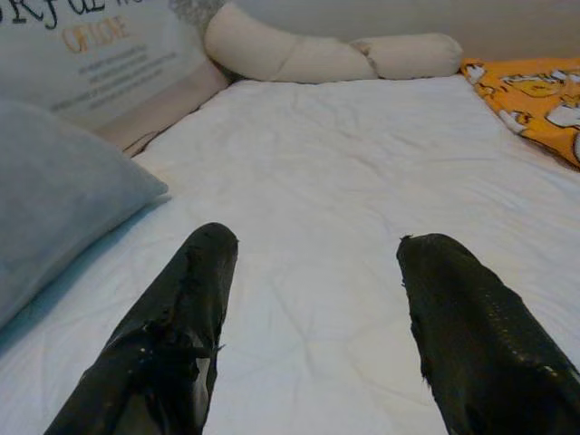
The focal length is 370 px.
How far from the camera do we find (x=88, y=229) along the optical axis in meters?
0.448

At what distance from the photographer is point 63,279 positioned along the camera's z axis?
0.426m

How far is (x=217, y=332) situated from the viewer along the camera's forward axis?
8.0cm

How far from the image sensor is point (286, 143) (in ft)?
2.369

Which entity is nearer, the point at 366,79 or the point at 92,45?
the point at 92,45

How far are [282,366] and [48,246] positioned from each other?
11.47 inches

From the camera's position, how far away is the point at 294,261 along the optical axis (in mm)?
437

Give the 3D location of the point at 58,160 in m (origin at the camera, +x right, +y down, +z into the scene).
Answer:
(-0.279, -0.065, 0.440)

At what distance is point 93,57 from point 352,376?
0.702 meters

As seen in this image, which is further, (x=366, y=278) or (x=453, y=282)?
(x=366, y=278)

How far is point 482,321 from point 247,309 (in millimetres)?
331

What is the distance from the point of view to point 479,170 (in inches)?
22.83

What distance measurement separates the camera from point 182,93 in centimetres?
91.3

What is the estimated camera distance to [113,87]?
2.359ft

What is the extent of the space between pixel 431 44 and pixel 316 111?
0.415 m

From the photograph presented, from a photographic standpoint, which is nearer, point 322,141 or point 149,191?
point 149,191

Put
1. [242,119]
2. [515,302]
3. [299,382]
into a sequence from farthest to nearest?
[242,119] → [299,382] → [515,302]

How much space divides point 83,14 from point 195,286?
78.7 cm

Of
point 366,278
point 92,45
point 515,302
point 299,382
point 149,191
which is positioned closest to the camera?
point 515,302

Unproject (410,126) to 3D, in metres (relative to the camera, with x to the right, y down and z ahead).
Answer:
(0.249, -0.181, 0.749)

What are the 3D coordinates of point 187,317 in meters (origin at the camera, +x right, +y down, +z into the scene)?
(-0.018, 0.019, 0.066)

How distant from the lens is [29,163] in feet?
1.354

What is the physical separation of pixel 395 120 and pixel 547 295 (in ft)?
1.629
